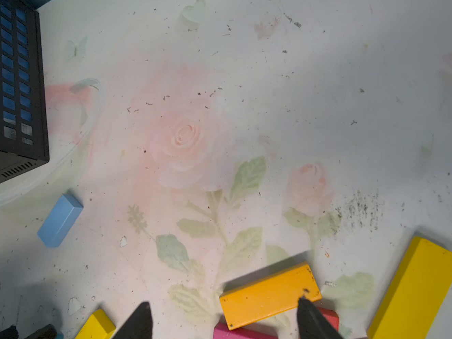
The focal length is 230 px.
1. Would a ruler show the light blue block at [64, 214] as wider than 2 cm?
Yep
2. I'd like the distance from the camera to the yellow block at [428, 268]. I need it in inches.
7.1 in
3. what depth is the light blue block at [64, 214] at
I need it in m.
0.296 m
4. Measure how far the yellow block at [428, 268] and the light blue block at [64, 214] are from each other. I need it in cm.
38.1 cm
